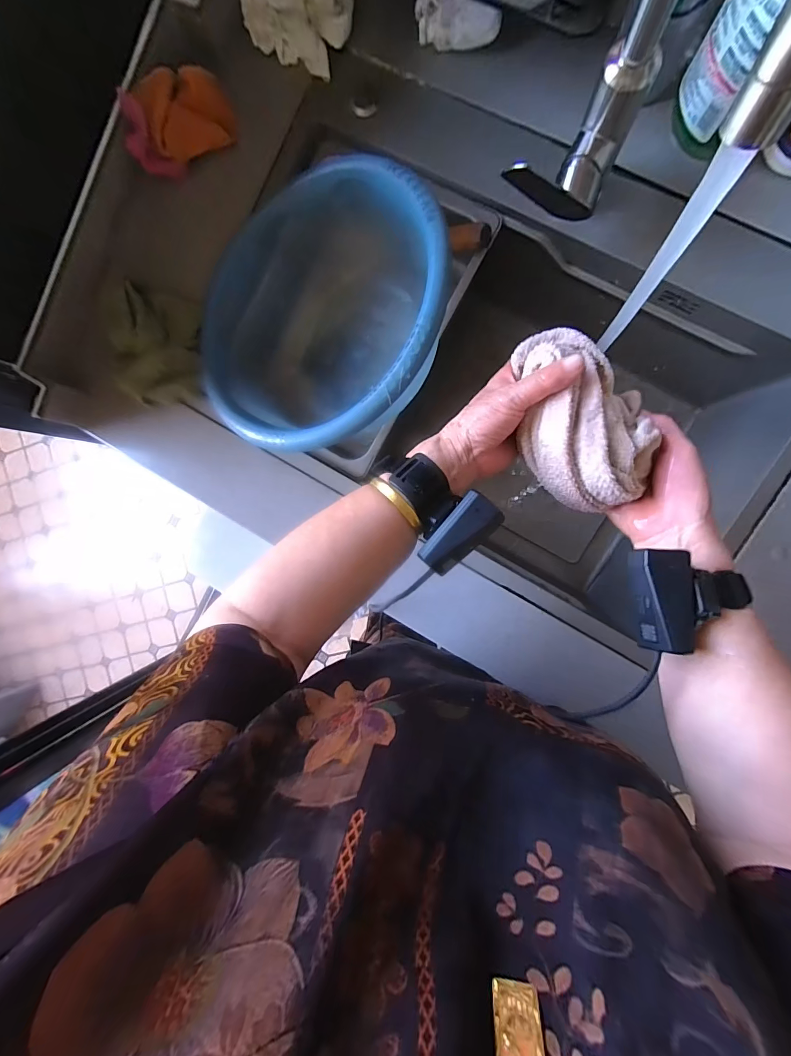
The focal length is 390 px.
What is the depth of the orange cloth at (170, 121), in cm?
44.4
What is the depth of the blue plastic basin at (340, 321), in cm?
45.4
